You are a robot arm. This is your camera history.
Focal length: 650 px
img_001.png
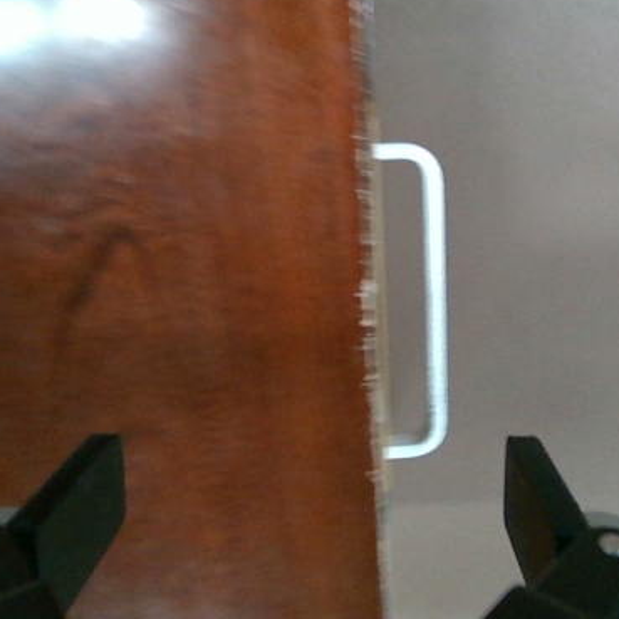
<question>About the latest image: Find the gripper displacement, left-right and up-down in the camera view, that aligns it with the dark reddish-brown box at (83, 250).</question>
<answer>4.0 inches to the left and 1.7 inches up to line up with the dark reddish-brown box at (83, 250).</answer>
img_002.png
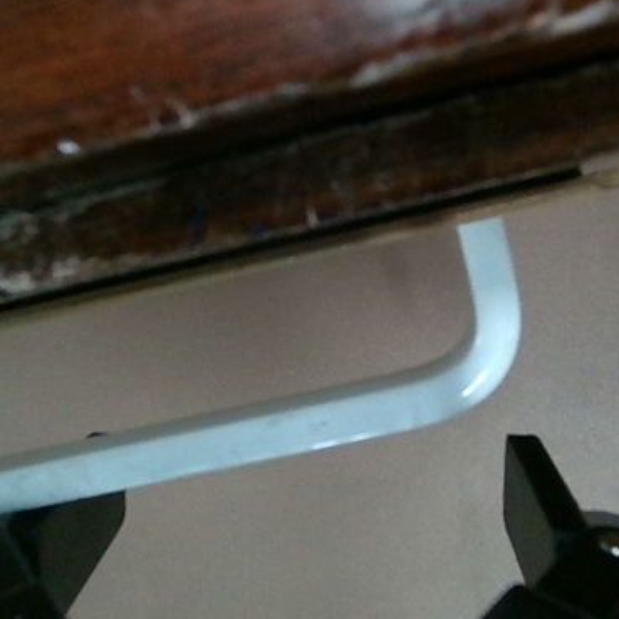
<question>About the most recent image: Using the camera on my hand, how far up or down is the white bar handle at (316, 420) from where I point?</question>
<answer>A correction of 1.4 inches up.</answer>
